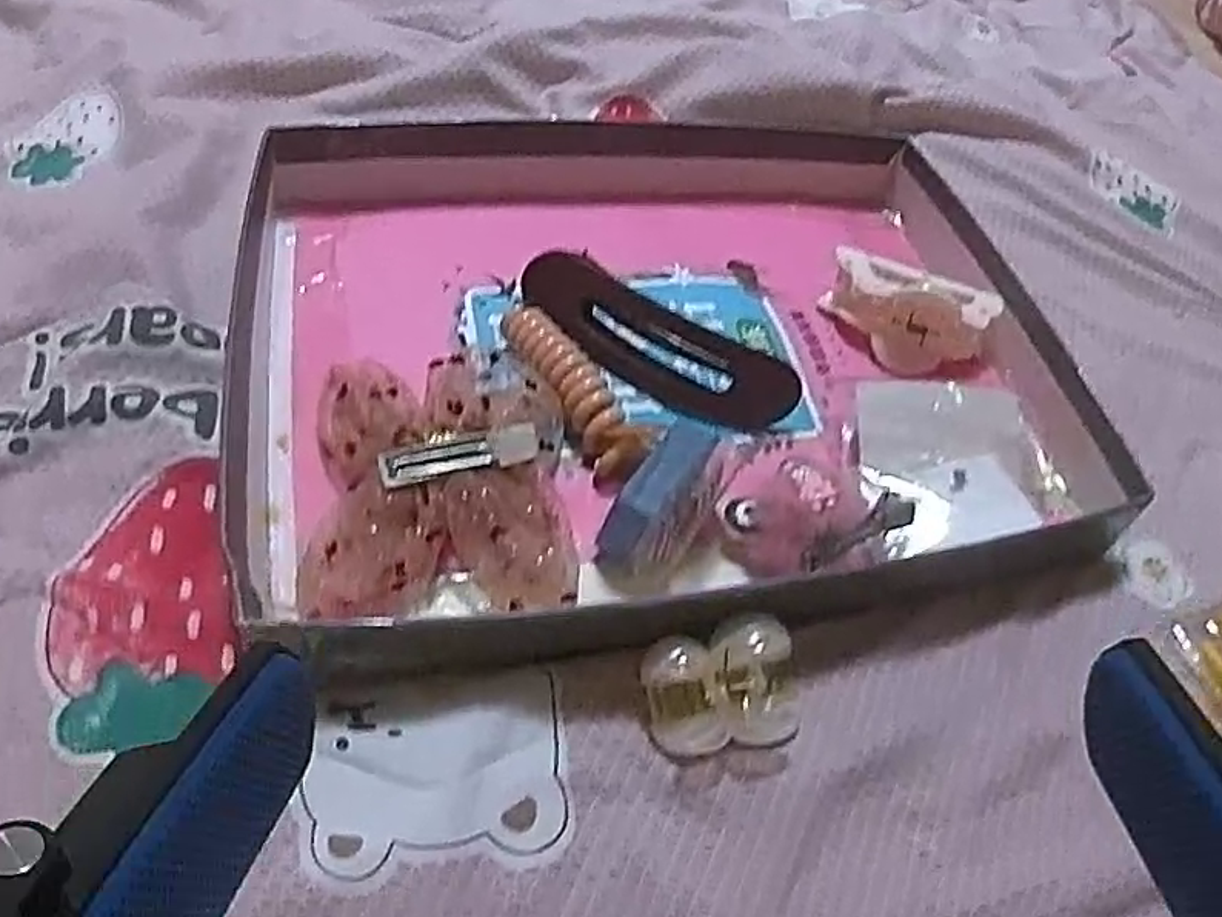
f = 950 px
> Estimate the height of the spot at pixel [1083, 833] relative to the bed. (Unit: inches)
0.0 inches.
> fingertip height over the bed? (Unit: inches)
5.0 inches.
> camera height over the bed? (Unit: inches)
9.7 inches.
